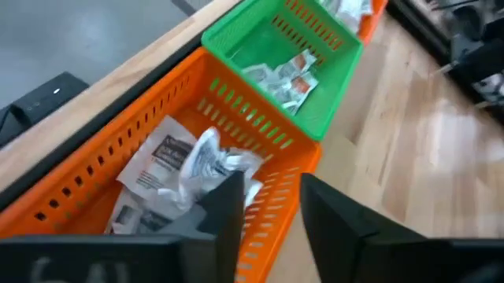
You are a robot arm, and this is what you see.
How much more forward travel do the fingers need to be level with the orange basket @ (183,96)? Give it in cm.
The approach depth from the fingertips to the orange basket @ (183,96) is about 8.8 cm.
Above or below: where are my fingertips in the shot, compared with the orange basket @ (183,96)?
In the shot, the fingertips are below the orange basket @ (183,96).
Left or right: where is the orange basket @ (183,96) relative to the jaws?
Relative to the gripper, the orange basket @ (183,96) is on the left.
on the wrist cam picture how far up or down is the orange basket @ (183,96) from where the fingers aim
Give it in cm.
According to the wrist camera, the orange basket @ (183,96) sits relative to the claw's center line at 2.5 cm up.
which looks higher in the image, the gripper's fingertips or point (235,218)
The gripper's fingertips are higher in the image.
